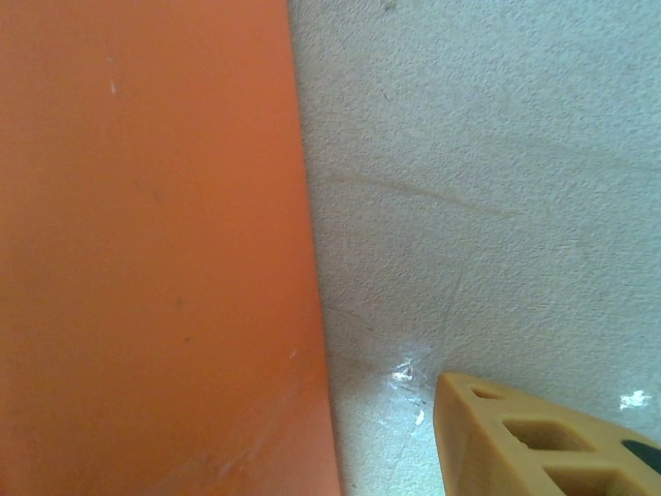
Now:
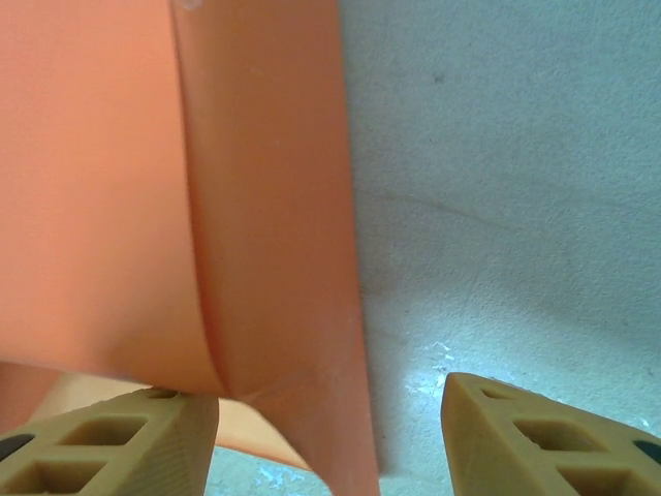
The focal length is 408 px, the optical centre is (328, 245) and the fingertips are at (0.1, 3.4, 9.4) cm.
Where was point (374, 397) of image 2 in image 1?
[338, 439]
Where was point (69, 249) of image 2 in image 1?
out of view
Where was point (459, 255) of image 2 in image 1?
[434, 253]
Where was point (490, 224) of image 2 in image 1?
[473, 208]
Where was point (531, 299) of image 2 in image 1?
[535, 308]
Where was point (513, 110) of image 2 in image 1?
[498, 41]
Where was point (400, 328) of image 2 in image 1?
[363, 350]
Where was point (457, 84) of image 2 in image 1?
[416, 11]
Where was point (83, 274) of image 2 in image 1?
out of view
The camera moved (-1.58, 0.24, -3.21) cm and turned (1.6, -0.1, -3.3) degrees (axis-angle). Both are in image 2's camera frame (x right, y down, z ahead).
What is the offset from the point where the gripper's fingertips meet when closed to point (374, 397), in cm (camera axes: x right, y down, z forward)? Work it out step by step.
Match in image 1: (338, 439)
Lens distortion: small
Without the rotation = (338, 439) rotated by (-1.6, 0.1, 3.3) degrees = (327, 453)
Shift in y = 453 − 397 = 56 px
Pixels from centre = 453 − 245 = 208 px
Depth = (focal length × move down − pixels from centre × move ahead) / shift = (408 × 0.24 − 208 × (-3.21)) / 56 = (97.92 − (-667.68)) / 56 = 765.6 / 56 = 13.7 cm
Right of the camera = (x − centre x) × depth / focal length = (374 − 328) × 13.7 / 408 = 1.5 cm
Down from the camera = (y − centre y) × depth / focal length = (397 − 245) × 13.7 / 408 = 5.1 cm
Offset = (right, down, depth) − fingertips = (1.5, 5.1, 13.7) − (0.1, 3.4, 9.4) = (1.4, 1.7, 4.3) cm
Would closing now pinch that exact spot? no
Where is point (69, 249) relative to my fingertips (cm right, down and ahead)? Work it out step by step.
Match in image 1: out of view, so can't triangulate
Depth by eye ≈ 8.0 cm
Right of the camera = (x − centre x) × depth / focal length = (69 − 328) × 8.0 / 408 = -5.1 cm
Down from the camera = (y − centre y) × depth / focal length = (249 − 245) × 8.0 / 408 = 0.1 cm
Offset = (right, down, depth) − fingertips = (-5.1, 0.1, 8.0) − (0.1, 3.4, 9.4) = (-5.2, -3.3, -1.4) cm
Would closing now pinch that exact spot? no
